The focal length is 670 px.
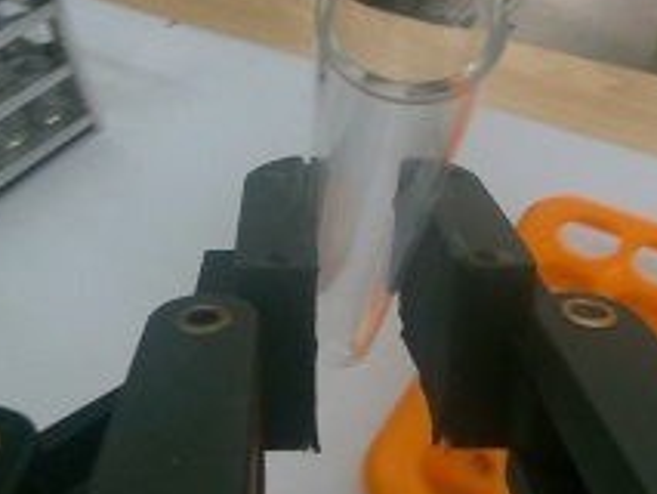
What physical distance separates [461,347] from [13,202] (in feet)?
0.949

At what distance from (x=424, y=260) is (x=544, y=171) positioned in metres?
0.236

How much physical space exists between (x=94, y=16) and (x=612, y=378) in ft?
1.484

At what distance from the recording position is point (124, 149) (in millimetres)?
337

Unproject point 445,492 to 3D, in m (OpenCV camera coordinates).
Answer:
(0.027, 0.058, 0.161)

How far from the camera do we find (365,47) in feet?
0.232

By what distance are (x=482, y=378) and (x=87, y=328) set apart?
21.2cm

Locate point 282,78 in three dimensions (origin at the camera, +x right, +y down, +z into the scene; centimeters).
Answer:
(-2.6, -9.4, 37.3)

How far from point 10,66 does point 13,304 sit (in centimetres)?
11.5

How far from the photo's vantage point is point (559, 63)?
40.2 centimetres

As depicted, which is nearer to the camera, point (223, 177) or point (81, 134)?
point (223, 177)

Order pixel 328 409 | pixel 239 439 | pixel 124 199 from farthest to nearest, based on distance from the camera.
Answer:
1. pixel 124 199
2. pixel 328 409
3. pixel 239 439

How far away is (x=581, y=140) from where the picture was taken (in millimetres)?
318

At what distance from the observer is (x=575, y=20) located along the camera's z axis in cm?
172.9

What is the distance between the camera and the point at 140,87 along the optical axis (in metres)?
0.375

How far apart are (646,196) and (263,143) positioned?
6.95 inches

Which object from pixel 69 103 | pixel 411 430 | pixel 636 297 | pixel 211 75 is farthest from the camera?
pixel 211 75

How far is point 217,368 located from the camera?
0.064 m

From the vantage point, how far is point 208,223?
297 mm

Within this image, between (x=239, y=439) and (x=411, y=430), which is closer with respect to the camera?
(x=239, y=439)

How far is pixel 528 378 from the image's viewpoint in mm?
76

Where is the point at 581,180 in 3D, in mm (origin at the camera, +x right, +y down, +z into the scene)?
(112, -30, 299)

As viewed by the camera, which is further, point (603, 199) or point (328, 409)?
point (603, 199)
